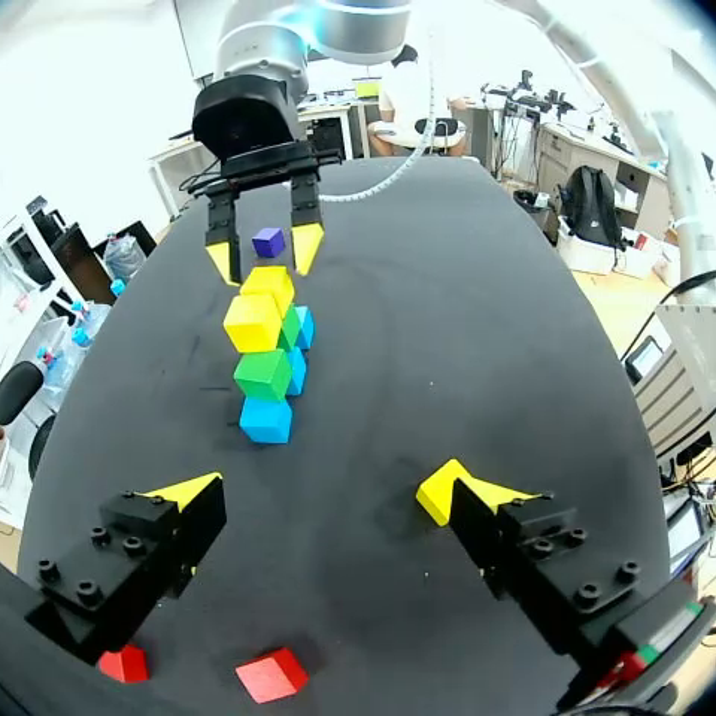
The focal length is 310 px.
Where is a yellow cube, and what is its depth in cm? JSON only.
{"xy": [254, 321], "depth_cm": 20.3}
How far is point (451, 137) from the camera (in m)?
1.597
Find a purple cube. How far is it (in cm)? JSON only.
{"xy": [267, 242], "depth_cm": 38.7}
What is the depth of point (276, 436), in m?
0.233
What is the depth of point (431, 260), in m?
0.360
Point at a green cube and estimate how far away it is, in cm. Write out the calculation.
Pixel: (264, 373)
Opposite edges: (234, 375), (290, 375)
Size in pixels = 290 − 234 = 56 px
Real size ≈ 4.1 cm
Depth = focal length × real size / size in pixels = 310 × 4.1 / 56 = 22.7 cm
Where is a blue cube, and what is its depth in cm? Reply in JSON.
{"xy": [267, 418], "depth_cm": 22.4}
